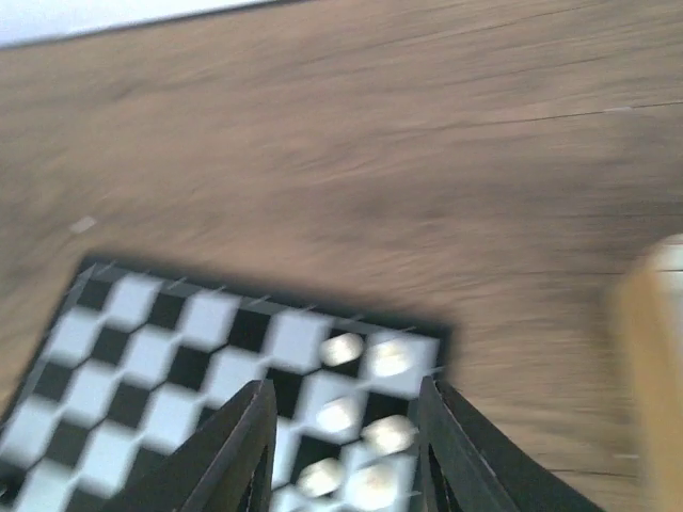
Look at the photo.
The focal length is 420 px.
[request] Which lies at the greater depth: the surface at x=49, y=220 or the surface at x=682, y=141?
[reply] The surface at x=49, y=220
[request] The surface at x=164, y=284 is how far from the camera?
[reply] 0.292 meters
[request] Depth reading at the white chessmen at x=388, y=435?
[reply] 0.223 meters
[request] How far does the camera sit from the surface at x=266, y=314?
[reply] 0.268 meters
